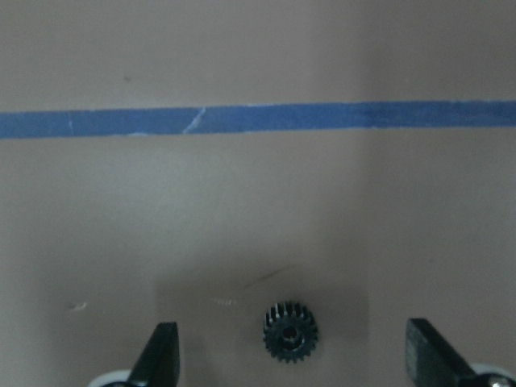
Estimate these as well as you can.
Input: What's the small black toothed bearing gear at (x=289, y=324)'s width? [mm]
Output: Roughly 21 mm.
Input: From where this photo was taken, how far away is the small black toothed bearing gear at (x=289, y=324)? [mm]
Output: It's roughly 150 mm from the lens.
